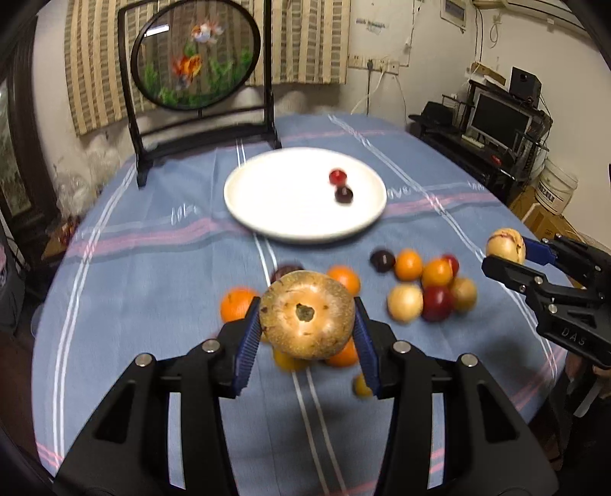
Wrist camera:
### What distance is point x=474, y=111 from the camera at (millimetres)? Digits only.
1095

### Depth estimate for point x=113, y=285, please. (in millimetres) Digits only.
241

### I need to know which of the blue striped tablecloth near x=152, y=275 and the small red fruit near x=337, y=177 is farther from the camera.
small red fruit

